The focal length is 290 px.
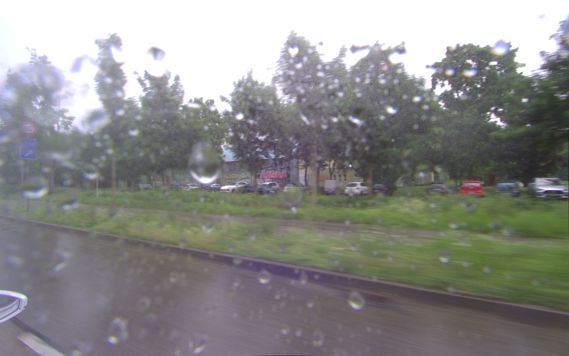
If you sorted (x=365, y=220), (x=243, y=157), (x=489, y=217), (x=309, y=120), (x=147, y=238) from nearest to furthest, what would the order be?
(x=147, y=238) < (x=489, y=217) < (x=365, y=220) < (x=309, y=120) < (x=243, y=157)

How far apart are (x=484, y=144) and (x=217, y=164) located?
35.7 metres

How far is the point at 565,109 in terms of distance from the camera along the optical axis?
13.0 meters

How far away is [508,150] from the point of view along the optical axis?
1111 inches

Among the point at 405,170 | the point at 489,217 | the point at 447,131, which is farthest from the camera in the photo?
the point at 405,170

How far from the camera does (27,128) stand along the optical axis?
13707 millimetres

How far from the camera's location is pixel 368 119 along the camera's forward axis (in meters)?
16.7

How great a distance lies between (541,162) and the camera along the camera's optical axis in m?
27.3

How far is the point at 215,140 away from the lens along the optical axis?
4215 cm

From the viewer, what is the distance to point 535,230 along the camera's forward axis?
7.65m

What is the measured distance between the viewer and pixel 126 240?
25.7 feet

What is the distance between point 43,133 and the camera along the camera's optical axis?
1636 cm

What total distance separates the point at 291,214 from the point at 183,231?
5.21m

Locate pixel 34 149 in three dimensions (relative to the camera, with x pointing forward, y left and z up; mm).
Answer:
(13899, 11978, 1569)

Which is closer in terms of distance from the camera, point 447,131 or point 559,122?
point 559,122

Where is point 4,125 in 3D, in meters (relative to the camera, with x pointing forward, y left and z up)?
(15.41, 14.87, 2.92)

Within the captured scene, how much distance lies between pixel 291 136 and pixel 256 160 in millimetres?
11637

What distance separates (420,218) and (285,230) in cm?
494

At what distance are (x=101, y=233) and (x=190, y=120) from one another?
1037 centimetres

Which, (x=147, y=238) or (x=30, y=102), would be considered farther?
(x=30, y=102)

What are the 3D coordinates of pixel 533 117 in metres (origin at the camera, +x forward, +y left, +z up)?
(14.67, -12.52, 3.20)

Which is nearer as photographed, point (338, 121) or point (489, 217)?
point (489, 217)

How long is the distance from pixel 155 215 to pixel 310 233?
21.2ft
